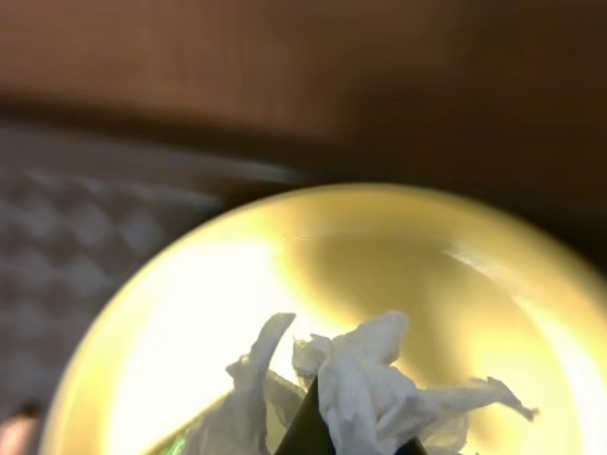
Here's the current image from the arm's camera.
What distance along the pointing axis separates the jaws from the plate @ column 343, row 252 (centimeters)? 5.3 cm
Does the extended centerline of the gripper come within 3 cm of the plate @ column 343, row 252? Yep
